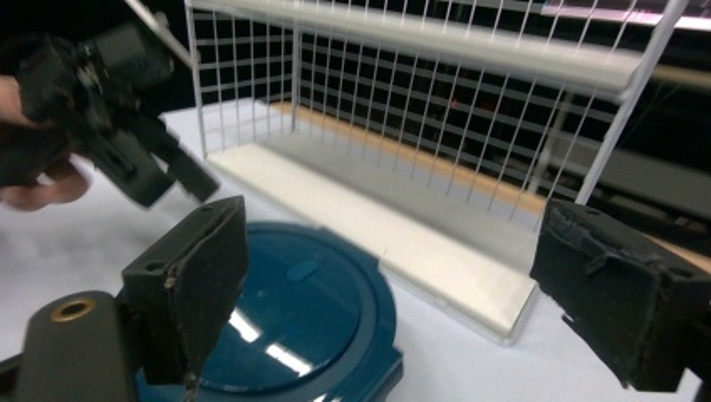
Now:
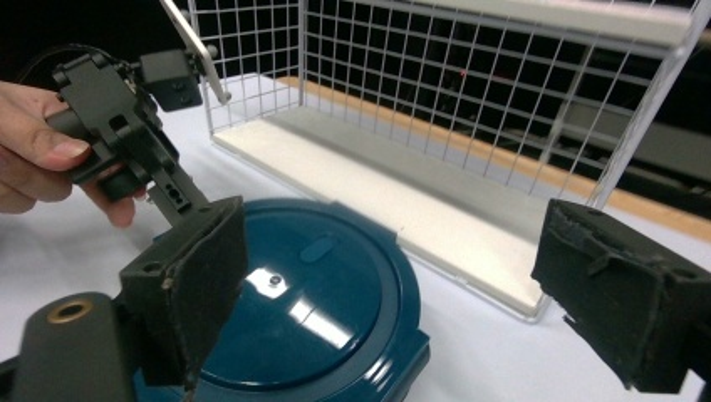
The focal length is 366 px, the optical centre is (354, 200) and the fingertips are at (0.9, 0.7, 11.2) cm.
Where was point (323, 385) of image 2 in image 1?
[299, 393]
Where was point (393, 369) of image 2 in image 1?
[366, 382]
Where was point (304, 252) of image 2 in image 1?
[289, 271]
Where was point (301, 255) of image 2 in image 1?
[286, 274]
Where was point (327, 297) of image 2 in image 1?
[309, 313]
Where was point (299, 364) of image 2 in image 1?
[278, 372]
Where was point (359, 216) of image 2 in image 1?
[343, 239]
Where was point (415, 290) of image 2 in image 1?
[392, 309]
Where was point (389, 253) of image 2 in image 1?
[370, 275]
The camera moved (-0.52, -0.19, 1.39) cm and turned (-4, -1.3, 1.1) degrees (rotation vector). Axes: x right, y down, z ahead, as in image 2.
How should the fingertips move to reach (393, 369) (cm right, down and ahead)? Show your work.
Match in image 1: (366, 382)
Lens distortion: small
Without the rotation = (366, 382) rotated by (4, 1.3, -1.1) degrees = (377, 351)
Shift in y = 351 - 369 = -18 px
Pixels from centre = 351 - 200 = 151 px
Depth = (focal length × move down - pixels from centre × move ahead) / shift = (366 × (-0.19) - 151 × 1.39) / (-18) = (-69.54 - 209.89) / (-18) = -279.43 / (-18) = 15.5 cm
Right of the camera = (x - centre x) × depth / focal length = (393 - 354) × 15.5 / 366 = 1.7 cm
Down from the camera = (y - centre y) × depth / focal length = (369 - 200) × 15.5 / 366 = 7.2 cm
From the fingertips = (right, down, depth) - fingertips = (1.7, 7.2, 15.5) - (0.9, 0.7, 11.2) = (0.8, 6.5, 4.3) cm
Between the fingers? no
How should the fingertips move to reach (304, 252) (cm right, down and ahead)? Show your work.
Match in image 1: (289, 271)
Lens distortion: small
Without the rotation = (289, 271) rotated by (4, 1.3, -1.1) degrees = (299, 246)
Shift in y = 246 - 252 = -6 px, too small to triangulate
Estimated depth ≈ 20.6 cm
Right of the camera = (x - centre x) × depth / focal length = (304 - 354) × 20.6 / 366 = -2.8 cm
Down from the camera = (y - centre y) × depth / focal length = (252 - 200) × 20.6 / 366 = 2.9 cm
From the fingertips = (right, down, depth) - fingertips = (-2.8, 2.9, 20.6) - (0.9, 0.7, 11.2) = (-3.7, 2.2, 9.4) cm
Between the fingers? no
